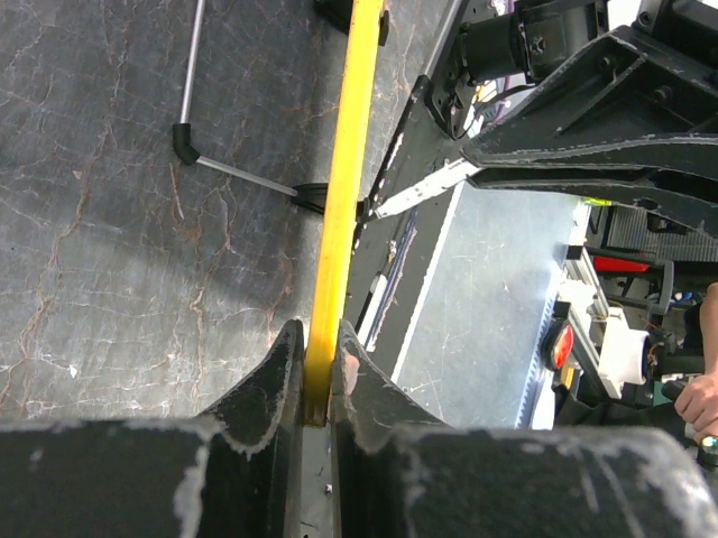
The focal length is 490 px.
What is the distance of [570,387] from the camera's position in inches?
34.31

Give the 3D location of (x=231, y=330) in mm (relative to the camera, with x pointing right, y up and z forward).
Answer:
(-89, -42, 330)

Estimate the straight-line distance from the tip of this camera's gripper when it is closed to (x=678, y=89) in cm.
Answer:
17.7

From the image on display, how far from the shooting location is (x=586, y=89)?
0.227 meters

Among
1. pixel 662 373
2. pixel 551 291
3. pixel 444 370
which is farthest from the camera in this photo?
pixel 662 373

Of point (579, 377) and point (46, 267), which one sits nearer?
point (46, 267)

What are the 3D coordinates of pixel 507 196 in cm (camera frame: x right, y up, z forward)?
(20.1, 9.9, 67.8)

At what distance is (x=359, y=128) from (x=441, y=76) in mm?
444

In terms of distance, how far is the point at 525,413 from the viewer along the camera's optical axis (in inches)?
30.26

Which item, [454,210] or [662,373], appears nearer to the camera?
[454,210]

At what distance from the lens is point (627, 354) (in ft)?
3.339

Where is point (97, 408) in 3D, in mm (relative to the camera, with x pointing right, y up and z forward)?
(-147, -78, 260)

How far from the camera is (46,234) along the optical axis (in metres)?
0.236

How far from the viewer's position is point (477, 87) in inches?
22.53

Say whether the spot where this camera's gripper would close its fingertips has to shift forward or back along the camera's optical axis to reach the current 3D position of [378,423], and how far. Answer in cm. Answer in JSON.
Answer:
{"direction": "back", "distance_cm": 7.3}

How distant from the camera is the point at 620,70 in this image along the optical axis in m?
0.220

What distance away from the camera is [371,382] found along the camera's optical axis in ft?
0.316

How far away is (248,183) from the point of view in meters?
0.336

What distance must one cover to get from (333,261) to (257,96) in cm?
26.9

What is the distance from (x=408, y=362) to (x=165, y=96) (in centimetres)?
34.2

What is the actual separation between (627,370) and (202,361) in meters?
0.960

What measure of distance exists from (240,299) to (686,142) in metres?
0.260

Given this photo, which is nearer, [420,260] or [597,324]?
[420,260]

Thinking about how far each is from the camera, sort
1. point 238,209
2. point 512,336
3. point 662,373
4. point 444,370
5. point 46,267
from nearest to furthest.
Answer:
point 46,267
point 238,209
point 444,370
point 512,336
point 662,373

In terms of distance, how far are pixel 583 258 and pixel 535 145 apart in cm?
76.0

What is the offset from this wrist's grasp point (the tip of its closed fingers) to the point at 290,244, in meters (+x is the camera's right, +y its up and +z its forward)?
(-0.040, 0.038, 0.221)

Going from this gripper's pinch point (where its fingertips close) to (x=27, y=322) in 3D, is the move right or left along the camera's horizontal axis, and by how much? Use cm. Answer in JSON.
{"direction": "left", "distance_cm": 15.4}
